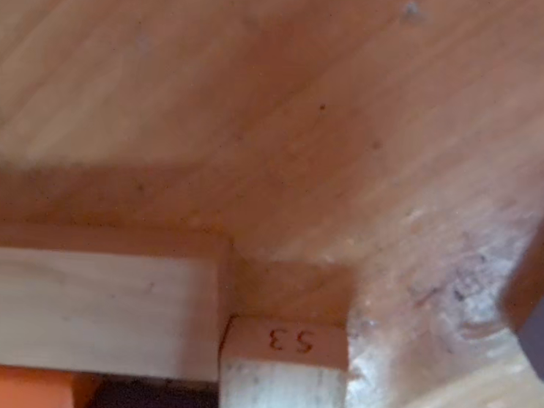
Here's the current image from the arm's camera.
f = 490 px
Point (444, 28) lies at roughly 8.6 cm from the camera.
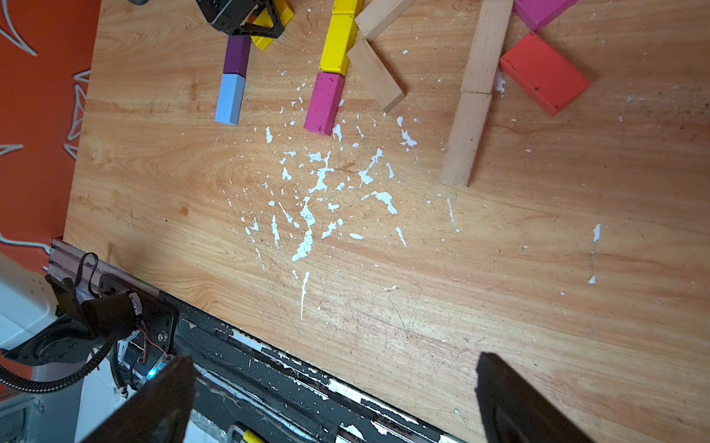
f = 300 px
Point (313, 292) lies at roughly 33.8 cm from the camera.
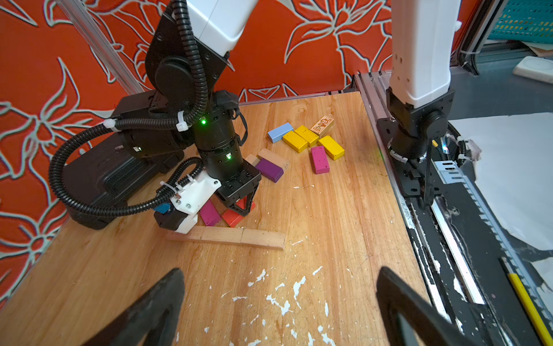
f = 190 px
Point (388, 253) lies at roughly 30.2 cm from the camera.
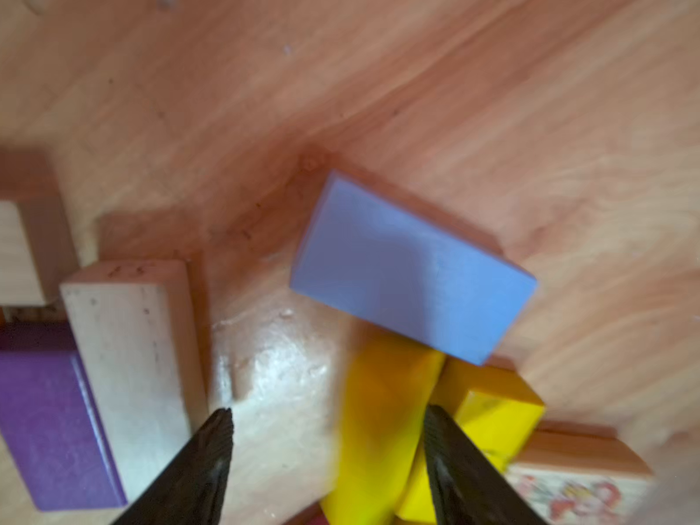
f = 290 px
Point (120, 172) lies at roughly 7.1 cm from the camera.
